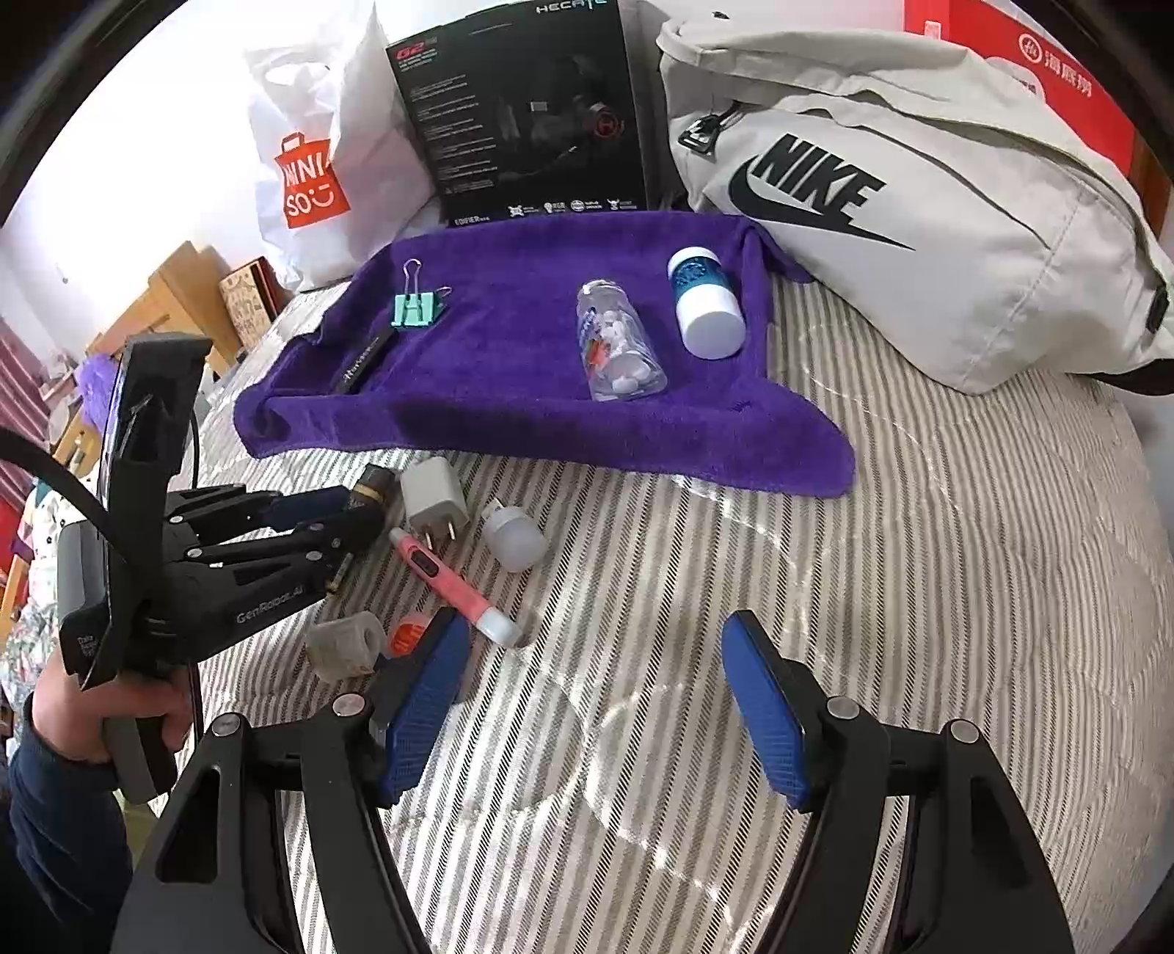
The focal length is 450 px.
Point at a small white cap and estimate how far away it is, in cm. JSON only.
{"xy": [491, 624], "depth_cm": 17.4}
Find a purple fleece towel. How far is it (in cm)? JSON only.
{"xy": [495, 379], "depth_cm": 26.3}
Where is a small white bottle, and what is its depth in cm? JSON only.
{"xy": [711, 319], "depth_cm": 21.8}
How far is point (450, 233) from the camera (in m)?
0.333
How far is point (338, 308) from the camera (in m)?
0.306
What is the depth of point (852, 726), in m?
0.066
